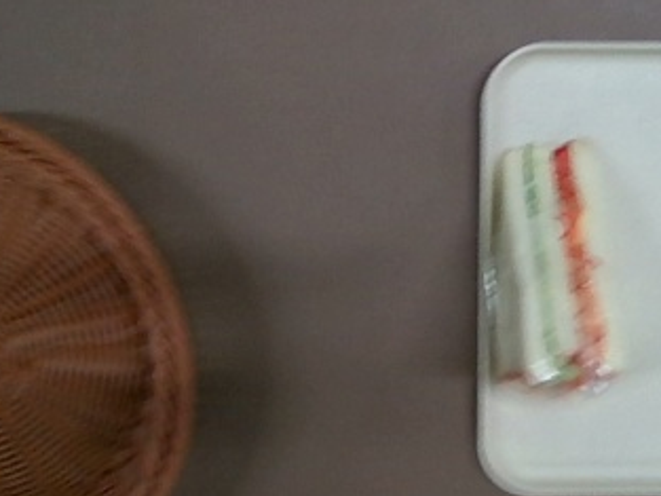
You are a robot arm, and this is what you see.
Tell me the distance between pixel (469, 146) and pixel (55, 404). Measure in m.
~0.289 m.
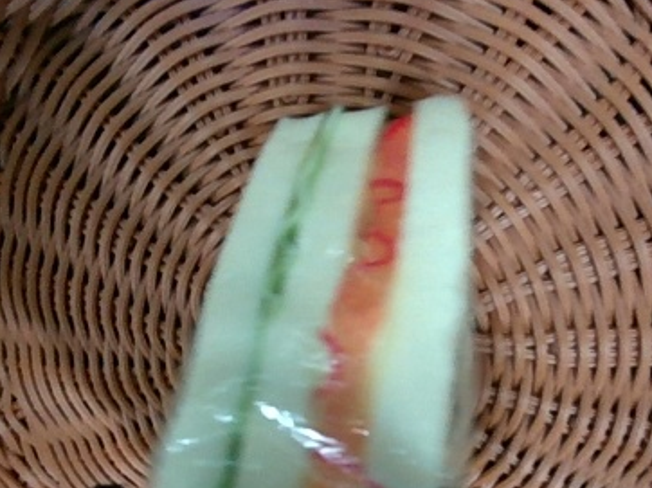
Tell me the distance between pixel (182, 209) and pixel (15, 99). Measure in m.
~0.054 m.
